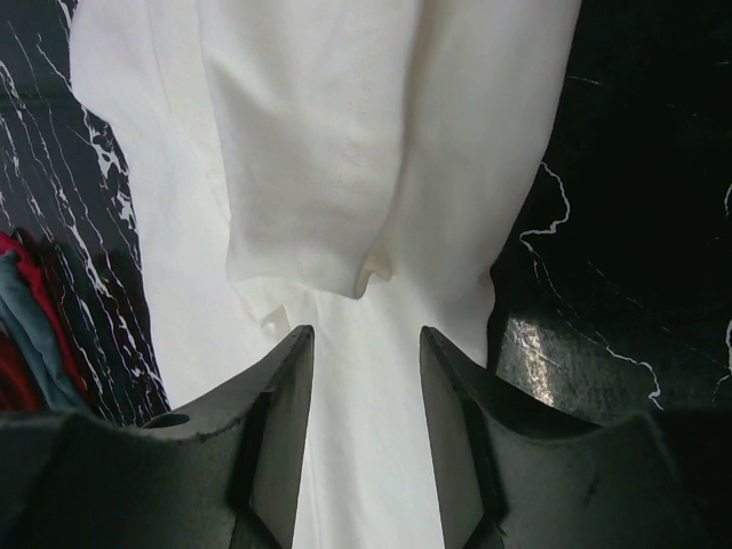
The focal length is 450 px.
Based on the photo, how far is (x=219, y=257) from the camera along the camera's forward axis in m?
0.226

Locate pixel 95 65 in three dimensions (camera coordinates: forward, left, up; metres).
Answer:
(0.214, 0.133, 0.103)

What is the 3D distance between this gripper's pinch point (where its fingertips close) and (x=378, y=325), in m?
0.028

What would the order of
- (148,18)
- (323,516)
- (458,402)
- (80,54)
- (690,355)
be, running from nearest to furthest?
(458,402), (690,355), (148,18), (80,54), (323,516)

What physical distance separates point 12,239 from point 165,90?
0.370 metres

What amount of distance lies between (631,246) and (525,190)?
0.034m

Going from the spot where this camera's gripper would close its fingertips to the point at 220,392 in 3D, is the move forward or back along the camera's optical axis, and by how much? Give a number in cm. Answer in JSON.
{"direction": "back", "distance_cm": 5.9}

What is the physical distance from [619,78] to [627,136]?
0.049 feet

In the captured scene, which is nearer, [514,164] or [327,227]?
[514,164]

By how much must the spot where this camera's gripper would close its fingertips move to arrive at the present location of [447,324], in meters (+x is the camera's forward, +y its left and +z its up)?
(0.014, -0.030, 0.003)

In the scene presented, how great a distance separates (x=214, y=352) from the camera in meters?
0.253

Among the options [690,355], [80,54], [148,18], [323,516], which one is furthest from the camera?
[323,516]

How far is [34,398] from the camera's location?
1.436 feet

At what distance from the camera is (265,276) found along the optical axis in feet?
0.580

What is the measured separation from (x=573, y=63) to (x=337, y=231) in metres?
0.086

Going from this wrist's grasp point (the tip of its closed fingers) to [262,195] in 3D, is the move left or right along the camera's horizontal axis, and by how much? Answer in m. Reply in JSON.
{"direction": "left", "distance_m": 0.037}

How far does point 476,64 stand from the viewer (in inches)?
5.19

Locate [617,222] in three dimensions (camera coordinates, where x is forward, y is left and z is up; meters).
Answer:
(0.125, -0.069, 0.016)

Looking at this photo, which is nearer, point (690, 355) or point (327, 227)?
point (690, 355)

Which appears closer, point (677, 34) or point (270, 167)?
point (677, 34)

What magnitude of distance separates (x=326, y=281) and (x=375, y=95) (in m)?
0.065

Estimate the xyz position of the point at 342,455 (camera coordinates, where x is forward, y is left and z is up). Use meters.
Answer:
(0.222, 0.014, -0.088)

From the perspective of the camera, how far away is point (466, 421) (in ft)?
0.261

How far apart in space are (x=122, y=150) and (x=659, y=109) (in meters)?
0.259

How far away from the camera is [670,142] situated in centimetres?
11.1

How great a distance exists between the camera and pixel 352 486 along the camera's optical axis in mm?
226

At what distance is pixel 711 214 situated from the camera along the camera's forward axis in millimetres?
111
